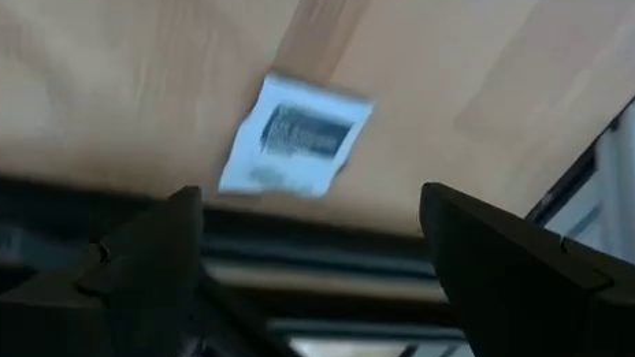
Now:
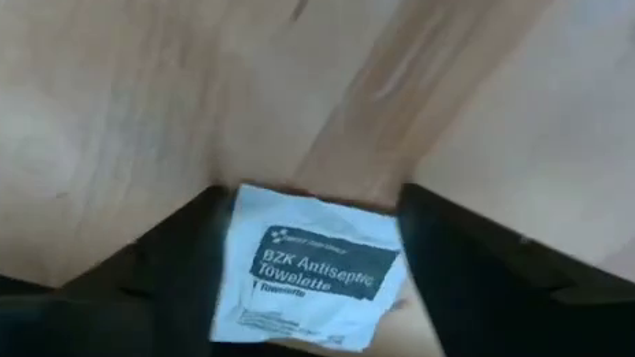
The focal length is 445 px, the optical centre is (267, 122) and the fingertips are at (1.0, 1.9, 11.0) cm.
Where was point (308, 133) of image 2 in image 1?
[268, 57]
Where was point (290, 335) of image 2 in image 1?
[280, 185]
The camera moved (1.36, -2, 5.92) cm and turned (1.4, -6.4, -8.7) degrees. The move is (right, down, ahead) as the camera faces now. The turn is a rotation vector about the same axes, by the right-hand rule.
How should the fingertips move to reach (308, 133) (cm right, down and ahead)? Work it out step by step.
Same point in image 1: (268, 57)
Lens distortion: small
Corrected for the turn = (268, 57) rotated by (-1.4, 6.4, 8.7) degrees = (327, 72)
Disparity in y = 72 - 133 = -61 px
Pixels from centre = 72 - 122 = -50 px
Depth = (focal length · move down - pixels from centre · move ahead) / disparity = (445 · (-2) - (-50) · 5.92) / (-61) = (-890 - (-296)) / (-61) = -594 / (-61) = 9.7 cm
Right of the camera = (x - centre x) · depth / focal length = (308 - 267) · 9.7 / 445 = 0.9 cm
Down from the camera = (y - centre y) · depth / focal length = (133 - 122) · 9.7 / 445 = 0.2 cm
Offset = (right, down, depth) - fingertips = (0.9, 0.2, 9.7) - (1.0, 1.9, 11.0) = (-0.1, -1.7, -1.3) cm
Is that point where the fingertips would close? no
